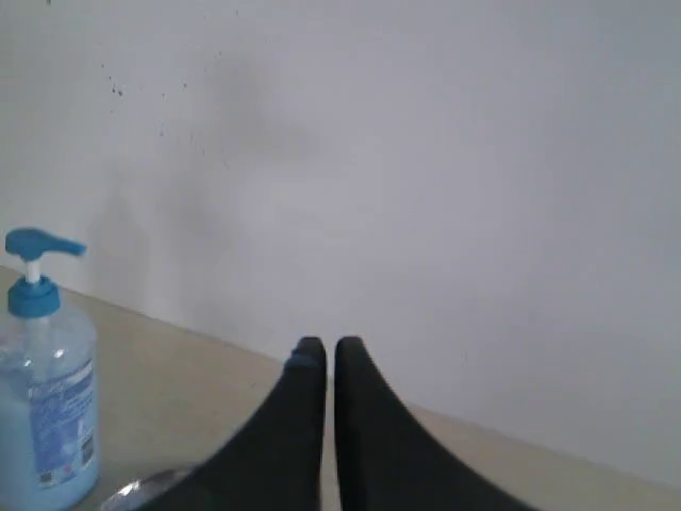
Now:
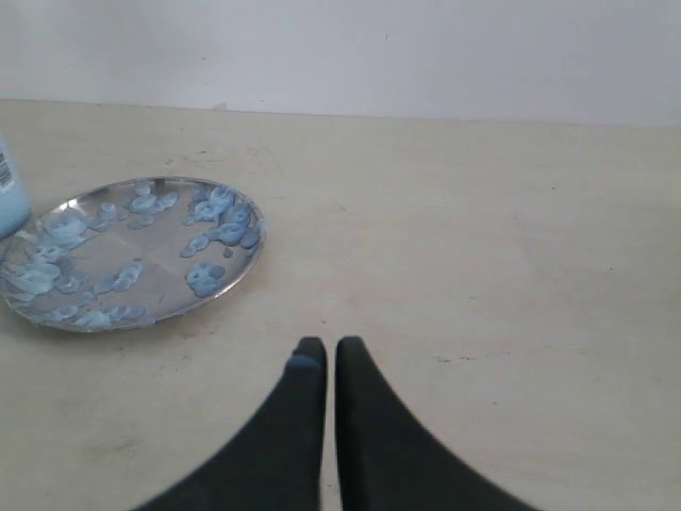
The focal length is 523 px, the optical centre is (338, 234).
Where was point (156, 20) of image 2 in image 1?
[258, 290]
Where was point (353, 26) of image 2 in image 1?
[433, 342]
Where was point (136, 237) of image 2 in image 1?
out of view
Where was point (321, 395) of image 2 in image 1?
on the gripper
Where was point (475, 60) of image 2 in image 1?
[547, 402]
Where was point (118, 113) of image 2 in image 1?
[200, 353]
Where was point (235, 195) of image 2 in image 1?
out of view
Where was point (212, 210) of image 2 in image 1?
out of view
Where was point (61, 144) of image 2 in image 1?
[141, 387]
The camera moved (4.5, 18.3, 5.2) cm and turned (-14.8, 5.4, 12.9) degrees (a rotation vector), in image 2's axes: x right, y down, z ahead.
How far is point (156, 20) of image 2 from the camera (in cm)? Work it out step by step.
Same point in image 1: (258, 290)
Lens distortion: small
Without the rotation = (258, 290) rotated by (14.8, -5.4, -12.9) degrees = (206, 177)
Disparity in y = 177 − 20 = 157 px
Pixels from centre = 177 − 234 = -57 px
Depth = (focal length × move down − pixels from centre × move ahead) / disparity = (523 × 18.3 − (-57) × 5.2) / 157 = (9570.9 − (-296.4)) / 157 = 9867.3 / 157 = 62.8 cm
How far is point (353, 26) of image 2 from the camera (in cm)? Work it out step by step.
Same point in image 1: (433, 342)
Lens distortion: small
Without the rotation = (433, 342) rotated by (14.8, -5.4, -12.9) degrees = (388, 188)
Disparity in y = 188 − 26 = 162 px
Pixels from centre = 188 − 234 = -46 px
Depth = (focal length × move down − pixels from centre × move ahead) / disparity = (523 × 18.3 − (-46) × 5.2) / 162 = (9570.9 − (-239.2)) / 162 = 9810.1 / 162 = 60.6 cm
